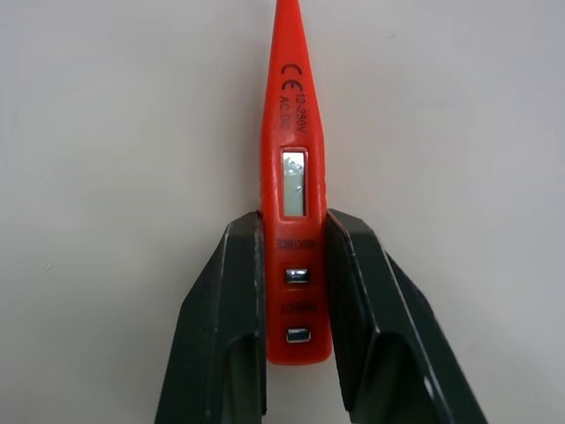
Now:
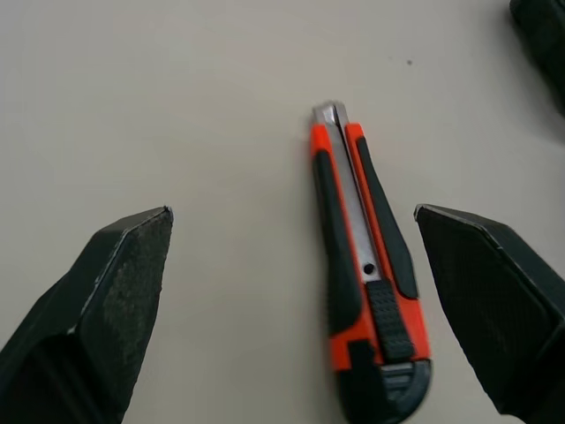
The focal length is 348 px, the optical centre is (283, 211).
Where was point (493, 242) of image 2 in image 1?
on the gripper
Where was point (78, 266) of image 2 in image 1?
on the gripper
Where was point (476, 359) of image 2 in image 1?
on the gripper
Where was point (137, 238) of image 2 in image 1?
on the gripper
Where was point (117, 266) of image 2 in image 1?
on the gripper
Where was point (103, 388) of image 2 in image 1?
on the gripper
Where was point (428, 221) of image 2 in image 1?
on the gripper
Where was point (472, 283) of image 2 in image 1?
on the gripper
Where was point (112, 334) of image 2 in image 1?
on the gripper
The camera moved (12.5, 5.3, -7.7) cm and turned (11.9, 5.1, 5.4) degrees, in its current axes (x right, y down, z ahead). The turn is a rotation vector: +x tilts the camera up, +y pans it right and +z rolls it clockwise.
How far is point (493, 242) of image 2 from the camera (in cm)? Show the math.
Match in image 1: it moves with the camera, so can't triangulate
Depth ≈ 6.7 cm
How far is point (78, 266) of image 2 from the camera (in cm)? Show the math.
Match in image 1: it moves with the camera, so can't triangulate
Depth ≈ 6.3 cm
